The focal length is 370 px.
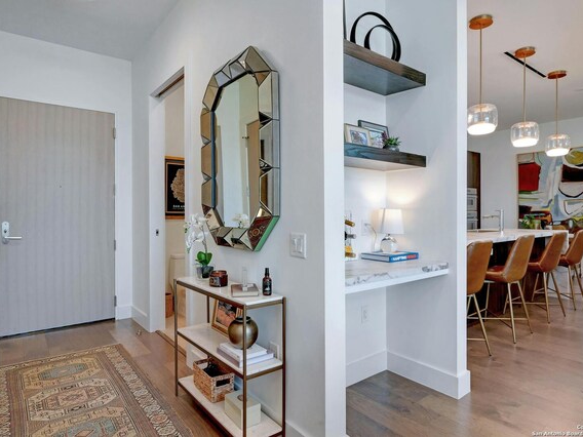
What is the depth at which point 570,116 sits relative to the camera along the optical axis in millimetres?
6493

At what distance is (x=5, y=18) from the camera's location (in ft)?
10.8

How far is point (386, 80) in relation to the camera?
2.38m

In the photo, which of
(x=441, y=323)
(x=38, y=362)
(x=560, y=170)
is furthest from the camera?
(x=560, y=170)

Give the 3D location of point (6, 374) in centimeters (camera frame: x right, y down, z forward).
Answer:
(-205, 113, 265)

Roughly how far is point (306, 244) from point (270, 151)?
551 millimetres

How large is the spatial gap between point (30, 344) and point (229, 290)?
252 centimetres

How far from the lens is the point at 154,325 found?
3.64 meters

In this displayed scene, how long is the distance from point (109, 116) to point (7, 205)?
1342mm

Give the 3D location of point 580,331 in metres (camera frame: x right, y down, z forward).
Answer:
(2.77, 1.09, 3.53)

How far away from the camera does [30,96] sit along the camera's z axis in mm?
3648

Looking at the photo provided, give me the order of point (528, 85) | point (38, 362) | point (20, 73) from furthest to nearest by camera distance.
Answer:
point (528, 85) → point (20, 73) → point (38, 362)

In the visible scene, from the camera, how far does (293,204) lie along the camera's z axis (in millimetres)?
1872

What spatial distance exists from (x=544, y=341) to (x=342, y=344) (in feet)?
8.42

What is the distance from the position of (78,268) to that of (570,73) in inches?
241

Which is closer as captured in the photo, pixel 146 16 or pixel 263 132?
pixel 263 132

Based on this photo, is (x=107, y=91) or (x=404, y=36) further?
(x=107, y=91)

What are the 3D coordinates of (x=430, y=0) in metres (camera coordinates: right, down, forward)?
(0.91, -1.43, 2.42)

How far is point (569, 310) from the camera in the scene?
429cm

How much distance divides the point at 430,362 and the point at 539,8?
9.86 ft

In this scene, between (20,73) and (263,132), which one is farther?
(20,73)

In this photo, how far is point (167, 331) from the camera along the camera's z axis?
361 centimetres

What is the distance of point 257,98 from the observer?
2.05m
